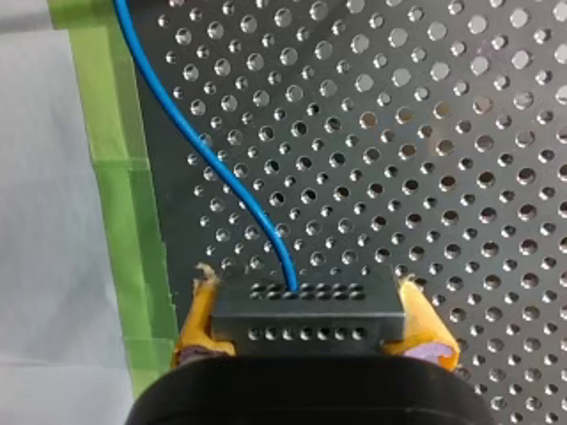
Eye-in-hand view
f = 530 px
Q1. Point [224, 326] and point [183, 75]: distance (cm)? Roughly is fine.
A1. ~23 cm

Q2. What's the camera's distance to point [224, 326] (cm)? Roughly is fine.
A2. Roughly 12 cm.

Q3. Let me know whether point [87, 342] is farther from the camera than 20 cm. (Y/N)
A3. Y

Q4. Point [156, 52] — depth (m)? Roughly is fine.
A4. Somewhere near 0.32 m.

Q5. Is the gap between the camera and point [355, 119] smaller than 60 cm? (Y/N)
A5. Y

